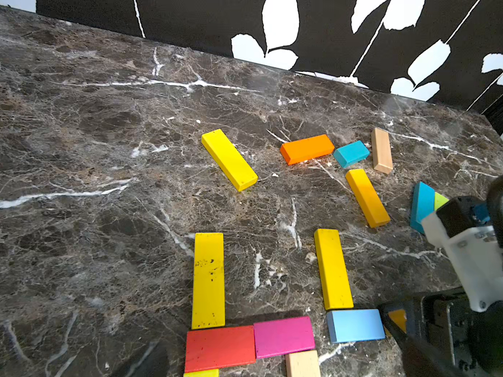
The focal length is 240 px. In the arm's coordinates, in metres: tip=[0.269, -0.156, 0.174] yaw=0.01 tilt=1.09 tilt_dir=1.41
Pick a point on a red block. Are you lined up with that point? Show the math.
Red block: pixel (219, 348)
Where the gripper would land if lowered vertically: (229, 370)
Offset right in the image ≈ -0.013 m
Offset up in the image ≈ 0.015 m
Image right, in the arm's axes = (cos(yaw), sin(yaw)) = (cos(0.01), sin(0.01)) = (1.000, 0.010)
Image up, in the arm's axes = (-sin(yaw), cos(yaw)) = (-0.010, 1.000)
Move = offset right * image right + offset up * image up = -0.013 * (1.000, 0.010) + 0.015 * (-0.010, 1.000) = (-0.013, 0.015) m
Target = tip + move = (0.269, -0.156) + (-0.013, 0.015) = (0.256, -0.141) m
Distance to move = sqrt((-0.013)^2 + 0.015^2) = 0.01985 m
Lined up (within 0.02 m)? 0.01985 < 0.02, so yes
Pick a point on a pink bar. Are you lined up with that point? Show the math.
Pink bar: pixel (286, 336)
Where the gripper would land if lowered vertically: (229, 370)
Offset right in the image ≈ 0.050 m
Offset up in the image ≈ 0.027 m
Image right, in the arm's axes = (cos(yaw), sin(yaw)) = (cos(0.01), sin(0.01)) = (1.000, 0.010)
Image up, in the arm's axes = (-sin(yaw), cos(yaw)) = (-0.010, 1.000)
Move = offset right * image right + offset up * image up = 0.050 * (1.000, 0.010) + 0.027 * (-0.010, 1.000) = (0.050, 0.028) m
Target = tip + move = (0.269, -0.156) + (0.050, 0.028) = (0.319, -0.128) m
Distance to move = sqrt(0.050^2 + 0.028^2) = 0.057 m
Lined up (within 0.02 m)? 0.057 >= 0.02, so no
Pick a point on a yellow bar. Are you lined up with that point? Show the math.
Yellow bar: pixel (242, 177)
Where the gripper would land if lowered vertically: (229, 370)
Offset right in the image ≈ -0.008 m, ignoring height (the point only appears right of the landing spot because of the viewpoint)
Offset up in the image ≈ 0.199 m
Image right, in the arm's axes = (cos(yaw), sin(yaw)) = (cos(0.01), sin(0.01)) = (1.000, 0.010)
Image up, in the arm's axes = (-sin(yaw), cos(yaw)) = (-0.010, 1.000)
Move = offset right * image right + offset up * image up = -0.008 * (1.000, 0.010) + 0.199 * (-0.010, 1.000) = (-0.010, 0.199) m
Target = tip + move = (0.269, -0.156) + (-0.010, 0.199) = (0.259, 0.043) m
Distance to move = sqrt((-0.010)^2 + 0.199^2) = 0.199 m
Lined up (within 0.02 m)? 0.199 >= 0.02, so no
